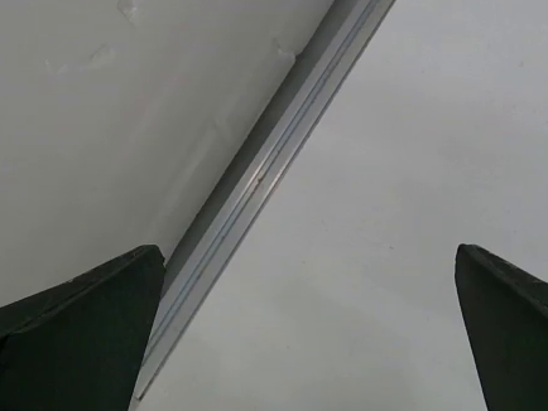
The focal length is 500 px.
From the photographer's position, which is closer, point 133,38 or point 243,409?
point 243,409

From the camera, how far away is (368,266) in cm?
27.2

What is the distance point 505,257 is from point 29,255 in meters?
0.274

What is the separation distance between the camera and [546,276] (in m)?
0.230

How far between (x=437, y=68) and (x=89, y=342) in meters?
0.269

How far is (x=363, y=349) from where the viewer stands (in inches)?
10.04

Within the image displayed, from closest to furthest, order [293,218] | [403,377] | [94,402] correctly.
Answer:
[94,402] → [403,377] → [293,218]

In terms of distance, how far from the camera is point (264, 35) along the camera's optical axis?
1.300 feet

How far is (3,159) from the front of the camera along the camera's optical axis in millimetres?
277

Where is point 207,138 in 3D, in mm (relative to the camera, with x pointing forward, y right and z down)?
(391, -51, -53)

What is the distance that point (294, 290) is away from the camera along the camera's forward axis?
0.285 meters

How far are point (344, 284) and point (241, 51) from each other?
0.676ft

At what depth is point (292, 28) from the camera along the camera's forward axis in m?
0.418

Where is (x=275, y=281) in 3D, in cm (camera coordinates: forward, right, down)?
(29.2, 0.2, 4.5)

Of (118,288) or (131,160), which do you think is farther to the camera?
(131,160)

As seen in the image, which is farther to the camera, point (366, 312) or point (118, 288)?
point (366, 312)

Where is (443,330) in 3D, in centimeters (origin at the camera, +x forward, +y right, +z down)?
(24.2, 8.6, 6.3)

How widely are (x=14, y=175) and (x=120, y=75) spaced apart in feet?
0.276

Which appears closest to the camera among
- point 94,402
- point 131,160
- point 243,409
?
point 94,402

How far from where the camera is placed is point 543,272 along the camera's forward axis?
0.231 meters

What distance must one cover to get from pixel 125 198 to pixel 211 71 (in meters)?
0.111

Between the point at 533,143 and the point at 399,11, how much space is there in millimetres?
140

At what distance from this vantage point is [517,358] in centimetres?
9.8
